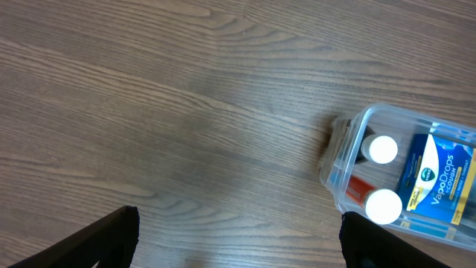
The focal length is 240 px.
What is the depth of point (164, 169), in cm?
36.5
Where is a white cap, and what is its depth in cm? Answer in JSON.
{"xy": [382, 205], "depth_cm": 23.1}
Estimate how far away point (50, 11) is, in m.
0.348
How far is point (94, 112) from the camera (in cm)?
35.8
